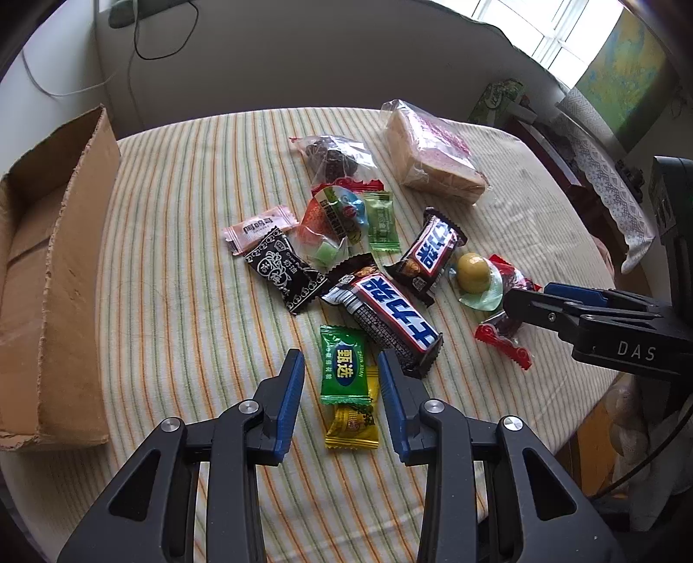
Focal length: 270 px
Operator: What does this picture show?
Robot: A robot gripper is positioned over a table with a striped cloth, where assorted wrapped candies and snacks lie next to an open cardboard box.
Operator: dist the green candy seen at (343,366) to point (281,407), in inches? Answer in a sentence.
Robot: From the green candy seen at (343,366) to point (281,407) it is 2.3 inches.
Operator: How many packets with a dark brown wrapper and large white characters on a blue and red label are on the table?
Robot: Two
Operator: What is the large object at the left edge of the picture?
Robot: A cardboard box
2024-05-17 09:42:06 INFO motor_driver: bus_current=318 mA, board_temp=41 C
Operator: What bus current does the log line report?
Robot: 318 mA
